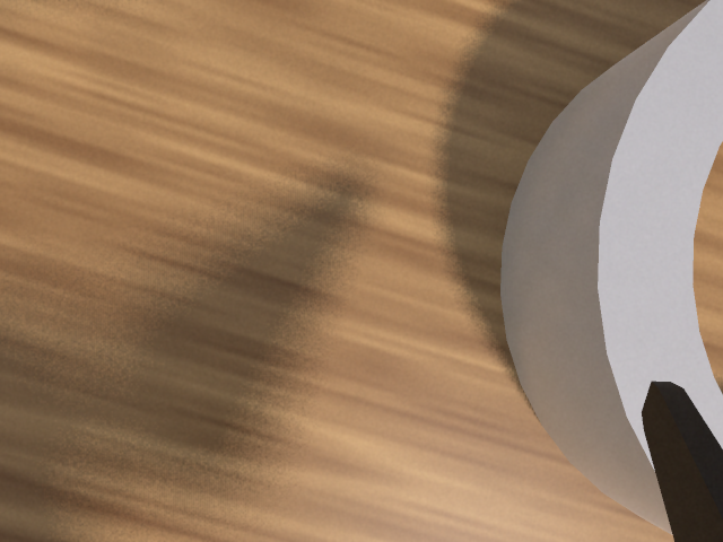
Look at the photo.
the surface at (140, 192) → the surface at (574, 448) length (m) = 0.092
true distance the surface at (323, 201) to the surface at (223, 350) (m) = 0.034
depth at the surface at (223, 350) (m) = 0.155
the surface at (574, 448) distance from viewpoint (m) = 0.149
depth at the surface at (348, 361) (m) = 0.158
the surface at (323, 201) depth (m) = 0.158
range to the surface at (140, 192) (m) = 0.155
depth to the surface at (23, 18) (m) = 0.154
